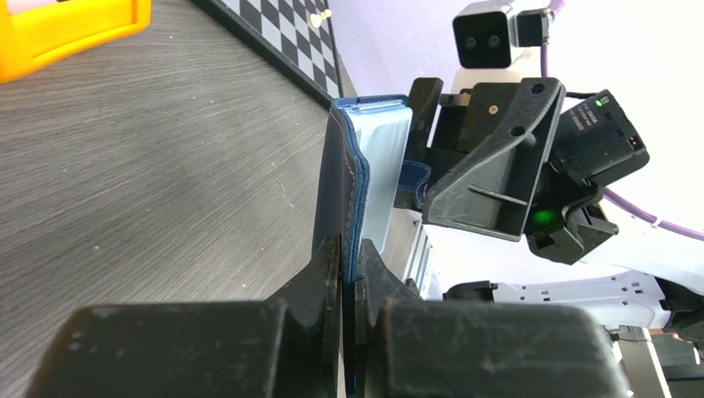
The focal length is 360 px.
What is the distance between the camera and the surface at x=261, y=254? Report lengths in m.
Approximately 0.342 metres.
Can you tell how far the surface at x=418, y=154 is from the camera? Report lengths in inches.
10.1 inches.
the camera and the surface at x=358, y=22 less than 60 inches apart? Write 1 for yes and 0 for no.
1
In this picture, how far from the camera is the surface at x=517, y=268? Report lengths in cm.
The depth is 81.4 centimetres.
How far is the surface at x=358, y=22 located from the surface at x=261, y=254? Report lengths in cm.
I get 53.5 centimetres.
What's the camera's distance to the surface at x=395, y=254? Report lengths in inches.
I'd estimate 25.3 inches.
